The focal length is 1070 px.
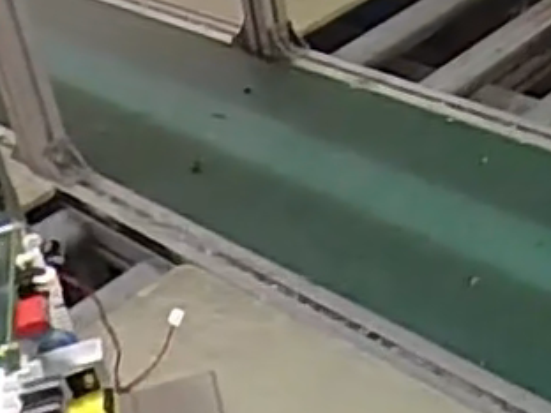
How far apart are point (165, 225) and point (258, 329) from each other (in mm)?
203

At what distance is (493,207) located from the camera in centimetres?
106.3

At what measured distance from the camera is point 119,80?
142.0 centimetres

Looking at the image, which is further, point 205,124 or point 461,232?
point 205,124

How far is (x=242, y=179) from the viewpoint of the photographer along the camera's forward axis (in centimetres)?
116.0

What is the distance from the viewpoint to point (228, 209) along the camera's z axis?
1125mm

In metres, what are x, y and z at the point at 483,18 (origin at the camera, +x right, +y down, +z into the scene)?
(0.298, -0.270, 1.516)

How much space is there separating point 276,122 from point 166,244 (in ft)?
0.814

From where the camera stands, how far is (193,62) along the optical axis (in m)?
1.419

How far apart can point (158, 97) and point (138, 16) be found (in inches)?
11.40

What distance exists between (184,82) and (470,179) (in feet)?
1.410

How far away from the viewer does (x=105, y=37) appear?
61.74 inches

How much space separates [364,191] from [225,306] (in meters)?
0.232

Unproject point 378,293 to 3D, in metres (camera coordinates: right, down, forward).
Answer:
(0.095, 0.080, 0.983)

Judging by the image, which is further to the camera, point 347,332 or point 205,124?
point 205,124

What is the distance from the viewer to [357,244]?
3.411 ft

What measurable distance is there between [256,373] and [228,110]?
0.465 m

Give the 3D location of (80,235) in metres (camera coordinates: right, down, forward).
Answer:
(-0.209, 0.031, 1.170)

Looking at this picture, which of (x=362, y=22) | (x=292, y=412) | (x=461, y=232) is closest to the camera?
(x=292, y=412)

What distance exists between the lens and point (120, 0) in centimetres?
162.9

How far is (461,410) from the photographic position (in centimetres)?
82.6

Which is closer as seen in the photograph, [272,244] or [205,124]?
[272,244]

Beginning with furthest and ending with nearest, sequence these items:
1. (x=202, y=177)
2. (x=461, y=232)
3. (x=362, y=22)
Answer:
(x=362, y=22) → (x=202, y=177) → (x=461, y=232)
